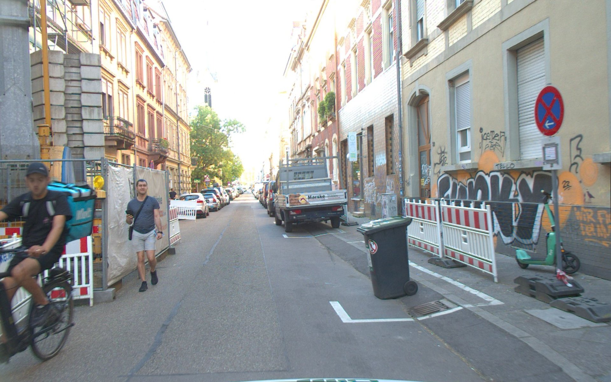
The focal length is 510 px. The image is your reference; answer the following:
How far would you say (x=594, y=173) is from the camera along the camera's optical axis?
753cm

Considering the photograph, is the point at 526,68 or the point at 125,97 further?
the point at 125,97

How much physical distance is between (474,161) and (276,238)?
6687 millimetres

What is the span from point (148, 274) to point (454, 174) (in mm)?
7703

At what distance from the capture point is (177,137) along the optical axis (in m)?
50.9

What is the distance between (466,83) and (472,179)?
2.23m

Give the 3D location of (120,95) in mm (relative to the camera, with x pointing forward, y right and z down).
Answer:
(28634, -10580, -4913)

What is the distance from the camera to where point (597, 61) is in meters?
7.38

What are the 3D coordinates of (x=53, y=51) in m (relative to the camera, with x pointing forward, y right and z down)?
(10.96, -5.48, -2.77)

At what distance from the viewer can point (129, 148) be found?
27.4m

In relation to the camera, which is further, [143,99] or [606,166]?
[143,99]

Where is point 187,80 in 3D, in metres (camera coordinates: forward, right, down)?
(60.89, -14.58, -12.13)

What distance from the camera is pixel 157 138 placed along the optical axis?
39.5 m

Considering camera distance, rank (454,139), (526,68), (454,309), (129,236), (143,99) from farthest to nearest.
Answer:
(143,99), (454,139), (526,68), (129,236), (454,309)

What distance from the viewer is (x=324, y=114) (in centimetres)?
3317

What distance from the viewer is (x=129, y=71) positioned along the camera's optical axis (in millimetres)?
30165

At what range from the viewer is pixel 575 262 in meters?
7.43

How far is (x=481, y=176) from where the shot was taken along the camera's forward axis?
36.6 feet

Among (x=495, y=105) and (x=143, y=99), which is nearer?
(x=495, y=105)

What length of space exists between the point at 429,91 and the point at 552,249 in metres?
7.36

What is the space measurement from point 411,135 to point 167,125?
33.0 meters

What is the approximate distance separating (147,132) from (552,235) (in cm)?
3194

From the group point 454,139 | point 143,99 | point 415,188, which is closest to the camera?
point 454,139
